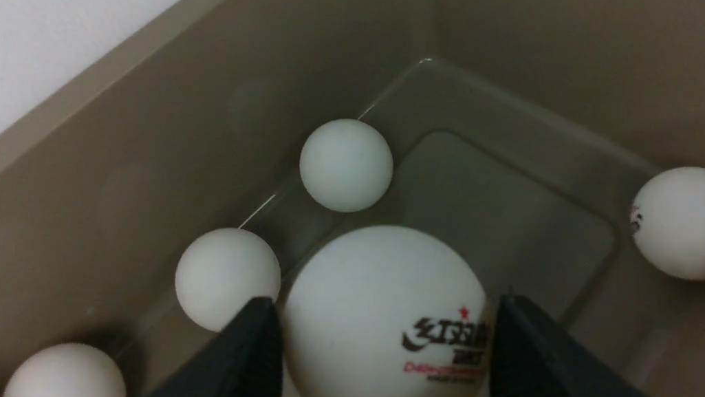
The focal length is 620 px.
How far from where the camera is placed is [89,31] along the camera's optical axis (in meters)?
0.236

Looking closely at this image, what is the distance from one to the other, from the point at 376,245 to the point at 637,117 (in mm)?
194

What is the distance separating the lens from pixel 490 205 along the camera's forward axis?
28.0 cm

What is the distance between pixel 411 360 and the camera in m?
0.103

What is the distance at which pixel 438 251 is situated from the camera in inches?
4.57

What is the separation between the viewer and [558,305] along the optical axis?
24.7cm

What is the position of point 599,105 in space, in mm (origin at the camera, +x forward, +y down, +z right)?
(274, -42, 110)

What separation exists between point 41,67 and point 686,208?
0.784ft

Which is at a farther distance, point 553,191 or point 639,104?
point 553,191

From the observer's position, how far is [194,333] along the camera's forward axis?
0.270 metres

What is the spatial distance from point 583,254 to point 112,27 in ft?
0.687

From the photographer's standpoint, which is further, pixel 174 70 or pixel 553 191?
pixel 553 191

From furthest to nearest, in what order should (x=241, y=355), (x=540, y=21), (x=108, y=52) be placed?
1. (x=540, y=21)
2. (x=108, y=52)
3. (x=241, y=355)

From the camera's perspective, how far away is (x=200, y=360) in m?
0.092

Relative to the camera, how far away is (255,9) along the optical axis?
0.834 ft

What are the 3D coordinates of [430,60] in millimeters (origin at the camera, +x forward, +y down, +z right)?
(333, -75, 42)

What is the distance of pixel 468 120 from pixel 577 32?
0.070 meters

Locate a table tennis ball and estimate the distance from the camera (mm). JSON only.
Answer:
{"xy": [384, 327], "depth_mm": 104}
